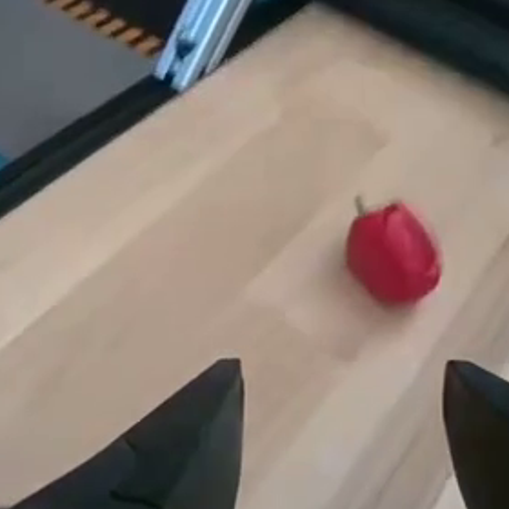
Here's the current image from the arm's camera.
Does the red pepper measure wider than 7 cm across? No.
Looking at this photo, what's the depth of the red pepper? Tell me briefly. About 20 cm.
